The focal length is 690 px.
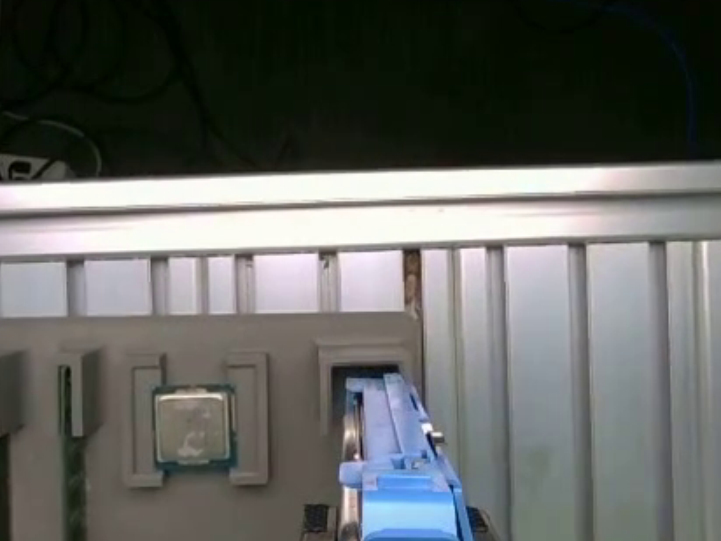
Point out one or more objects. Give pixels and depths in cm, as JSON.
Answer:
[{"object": "processor chip", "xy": [195, 428], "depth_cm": 30.6}, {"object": "grey fixture plate", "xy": [107, 536], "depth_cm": 31.7}, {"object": "ribbed aluminium table", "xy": [665, 414], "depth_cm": 33.9}, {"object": "disk", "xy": [394, 526], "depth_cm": 12.4}]

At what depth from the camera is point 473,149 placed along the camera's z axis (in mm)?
1177

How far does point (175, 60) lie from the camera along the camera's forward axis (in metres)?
1.15

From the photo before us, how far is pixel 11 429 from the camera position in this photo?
304 millimetres

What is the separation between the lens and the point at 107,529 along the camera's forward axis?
317 millimetres

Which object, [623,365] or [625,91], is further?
[625,91]

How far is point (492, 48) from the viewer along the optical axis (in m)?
1.18

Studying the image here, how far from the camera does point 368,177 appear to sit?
0.33 metres

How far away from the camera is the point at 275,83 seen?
1.16 m

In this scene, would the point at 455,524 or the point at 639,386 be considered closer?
the point at 455,524

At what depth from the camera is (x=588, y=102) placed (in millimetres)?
1188

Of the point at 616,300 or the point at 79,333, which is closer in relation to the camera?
the point at 79,333

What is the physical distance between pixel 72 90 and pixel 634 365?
107.2 cm

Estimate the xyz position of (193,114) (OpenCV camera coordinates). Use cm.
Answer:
(-28.0, -26.1, 115.0)

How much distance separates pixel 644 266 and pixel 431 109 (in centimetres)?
87.7

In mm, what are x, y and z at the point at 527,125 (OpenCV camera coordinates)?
(285, -248, 1182)

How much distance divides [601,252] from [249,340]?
17.3cm

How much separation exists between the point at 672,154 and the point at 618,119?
113 mm
